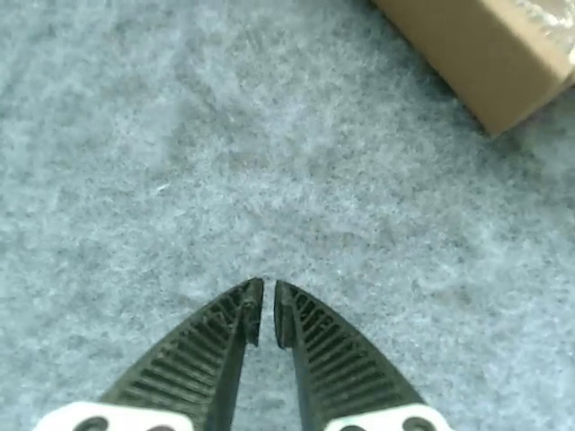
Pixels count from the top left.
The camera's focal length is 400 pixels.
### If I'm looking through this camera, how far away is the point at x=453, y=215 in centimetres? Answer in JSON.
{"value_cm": 13.4}

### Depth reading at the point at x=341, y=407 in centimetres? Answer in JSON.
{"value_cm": 7.9}

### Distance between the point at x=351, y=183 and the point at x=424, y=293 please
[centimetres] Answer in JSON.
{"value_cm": 4.3}

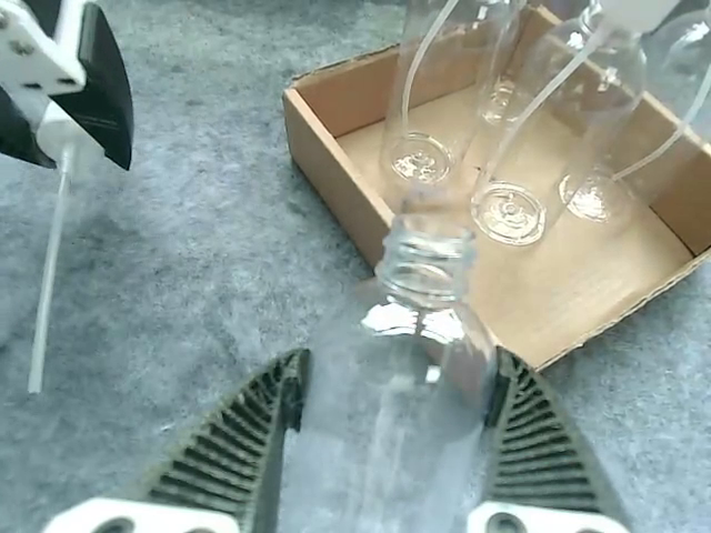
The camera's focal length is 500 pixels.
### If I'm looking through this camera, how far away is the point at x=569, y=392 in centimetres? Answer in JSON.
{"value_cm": 20.1}

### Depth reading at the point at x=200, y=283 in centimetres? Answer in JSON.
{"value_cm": 20.7}

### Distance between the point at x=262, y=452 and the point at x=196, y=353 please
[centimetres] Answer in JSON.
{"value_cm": 11.5}

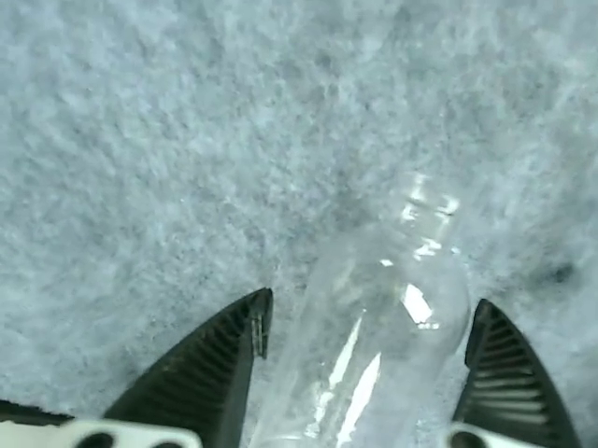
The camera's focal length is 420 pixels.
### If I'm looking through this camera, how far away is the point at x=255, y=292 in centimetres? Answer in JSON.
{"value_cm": 12.4}

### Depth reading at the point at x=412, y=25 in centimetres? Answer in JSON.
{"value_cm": 10.3}

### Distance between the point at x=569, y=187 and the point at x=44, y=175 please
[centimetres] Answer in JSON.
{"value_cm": 14.7}

